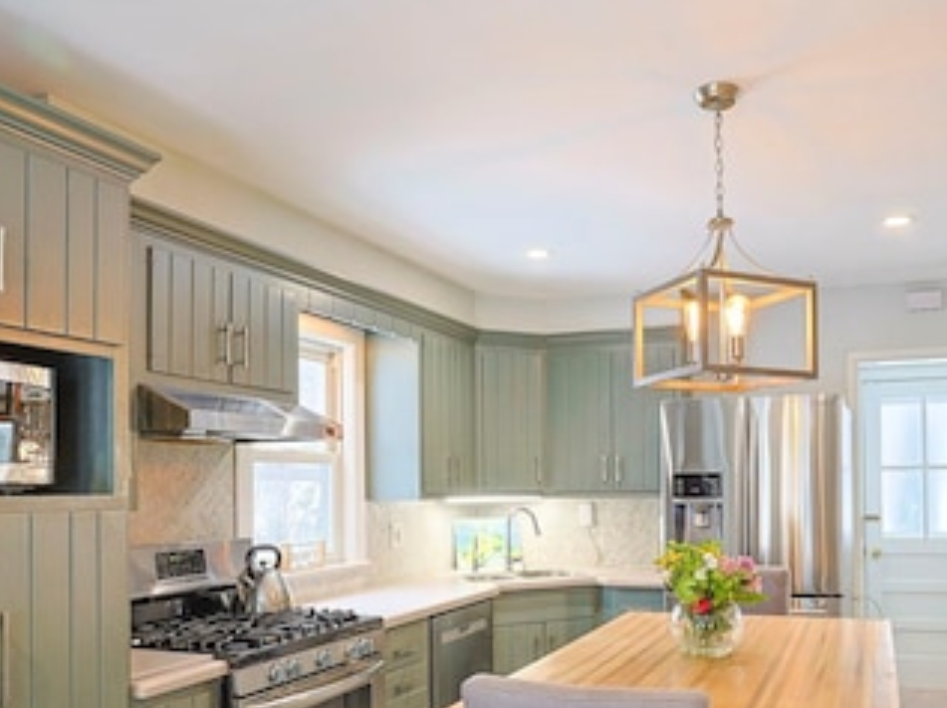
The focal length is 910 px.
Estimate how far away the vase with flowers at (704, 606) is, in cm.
255.1
